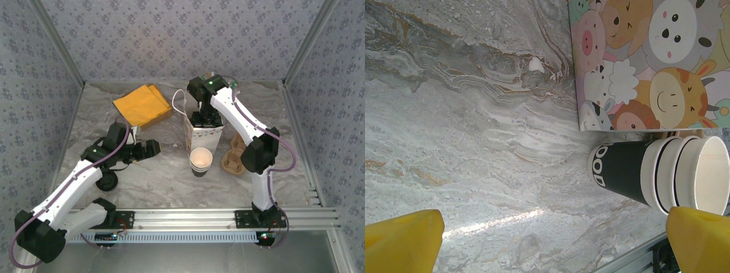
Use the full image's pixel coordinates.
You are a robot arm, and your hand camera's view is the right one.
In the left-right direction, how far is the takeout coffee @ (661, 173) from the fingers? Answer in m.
0.106 meters to the right

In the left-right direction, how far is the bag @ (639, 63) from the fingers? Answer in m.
0.082 meters to the right

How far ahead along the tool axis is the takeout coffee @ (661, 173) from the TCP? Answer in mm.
113 millimeters

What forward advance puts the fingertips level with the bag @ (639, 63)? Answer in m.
0.155 meters

